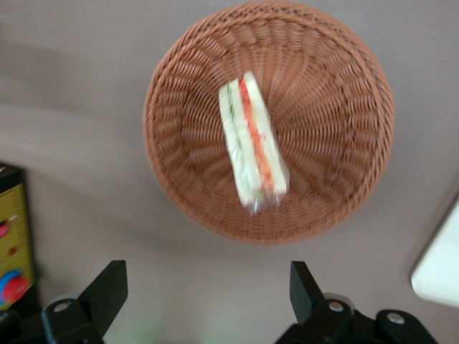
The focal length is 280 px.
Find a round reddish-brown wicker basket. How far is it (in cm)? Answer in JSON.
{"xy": [165, 129], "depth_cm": 36.4}
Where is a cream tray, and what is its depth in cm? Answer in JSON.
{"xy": [441, 266], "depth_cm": 41.7}
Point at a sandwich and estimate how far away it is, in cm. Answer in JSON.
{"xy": [251, 140], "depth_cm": 29.5}
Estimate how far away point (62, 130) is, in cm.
42.2
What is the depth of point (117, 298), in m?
0.138
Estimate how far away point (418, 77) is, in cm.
32.7
